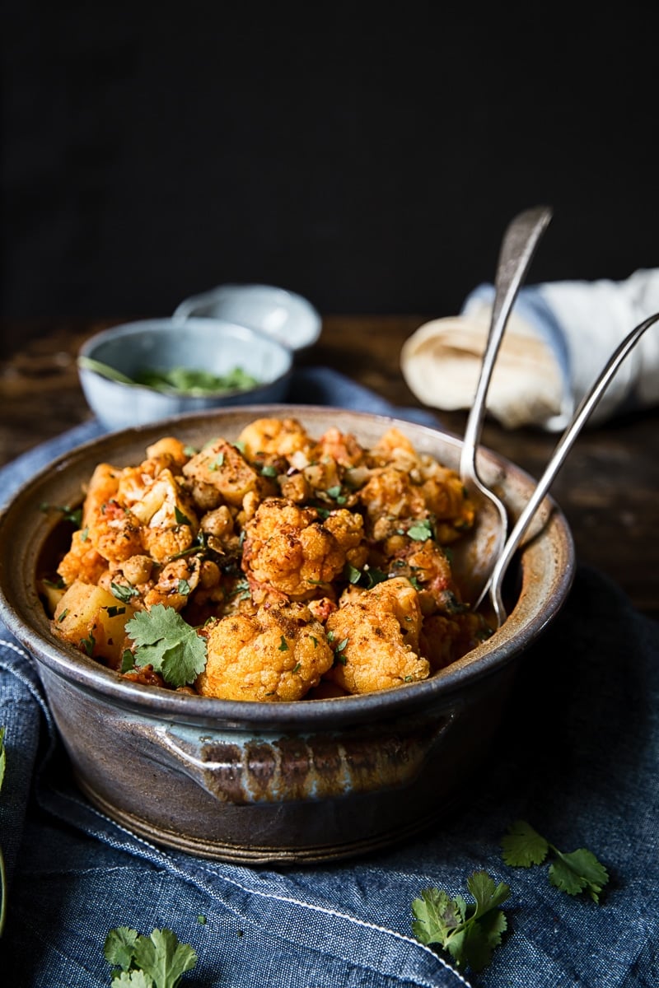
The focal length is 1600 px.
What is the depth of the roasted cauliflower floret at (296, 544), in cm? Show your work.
Opposite edges: (242, 552), (365, 552)
Physical size: about 3.8 cm
Apparent size = 365 - 242 = 123 px
Distance = focal length * physical size / apparent size = 1600 * 3.8 / 123 = 49.4 cm
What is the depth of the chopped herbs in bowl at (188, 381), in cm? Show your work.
Opposite edges: (135, 382), (257, 382)
Physical size: about 6.1 cm
Apparent size = 257 - 135 = 122 px
Distance = focal length * physical size / apparent size = 1600 * 6.1 / 122 = 80.0 cm
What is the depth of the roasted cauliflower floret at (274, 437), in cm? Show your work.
Opposite edges: (237, 444), (311, 441)
Physical size: about 2.6 cm
Apparent size = sqrt((311 - 237)^2 + (444 - 441)^2) = 74 px
Distance = focal length * physical size / apparent size = 1600 * 2.6 / 74 = 56.2 cm
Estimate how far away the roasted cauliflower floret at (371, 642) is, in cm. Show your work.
Opposite edges: (353, 587), (373, 692)
Physical size: about 3.1 cm
Apparent size = sqrt((373 - 353)^2 + (692 - 587)^2) = 107 px
Distance = focal length * physical size / apparent size = 1600 * 3.1 / 107 = 46.4 cm
